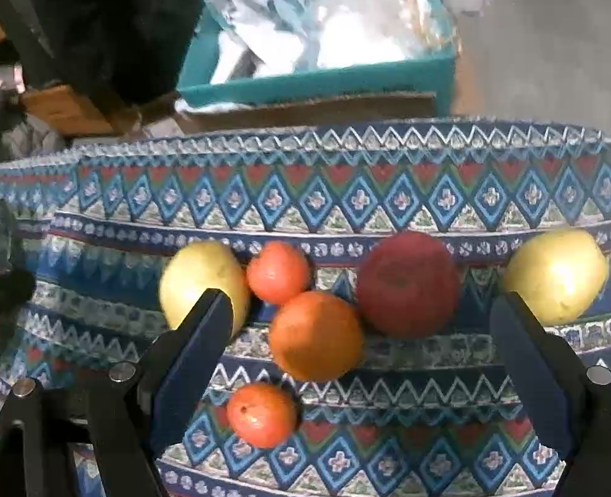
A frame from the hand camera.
Query: If I'm looking through this camera, how far away is the yellow fruit at (554, 275)? Measure in mm. Tell me briefly.
Result: The depth is 197 mm.
Query: What's the camera depth reading for the small red-orange fruit at (278, 272)? Measure in mm. Tell me briefly.
Result: About 269 mm from the camera.
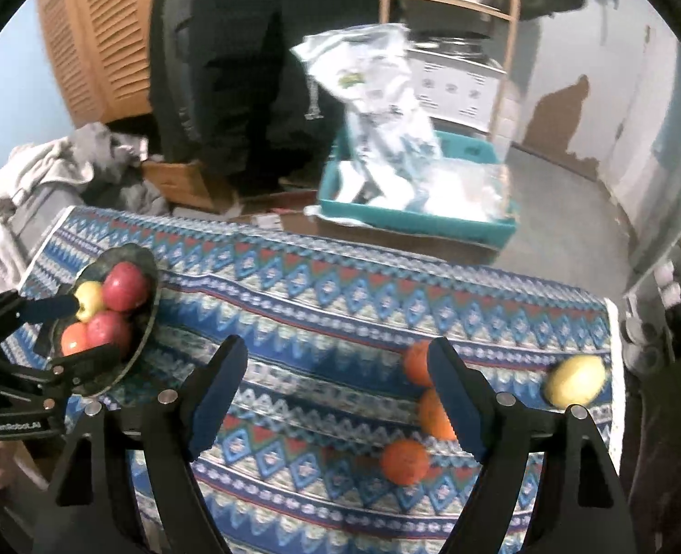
Query: If I'm looking through this camera, how far away is the spot at (426, 72)? Measure in mm. Tell me briefly.
Result: The depth is 478 mm.
Query: What's the camera depth reading for the spot at (526, 223)? Measure in mm. Tell me briefly.
Result: About 914 mm from the camera.
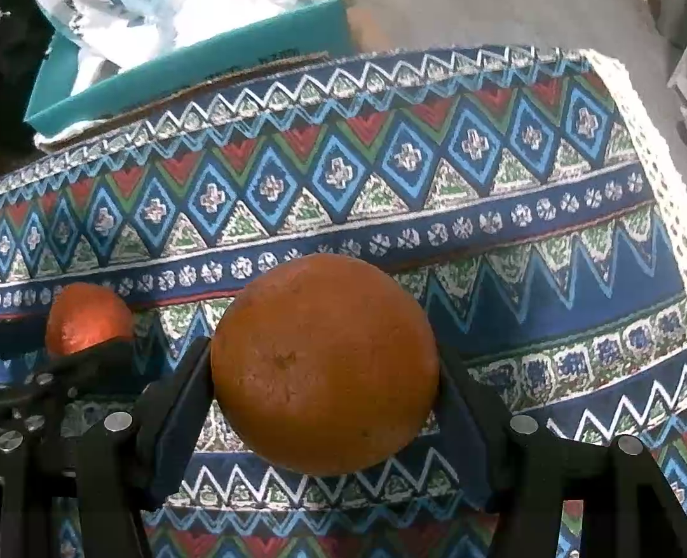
Query: If I'm looking through this camera, how far away is the big orange at (325, 364)? Measure in mm. Tell me briefly.
Result: The depth is 85 mm.
Query: What's the camera depth reading for the cloth at (462, 191)? Measure in mm. Tell me briefly.
Result: About 188 mm from the camera.
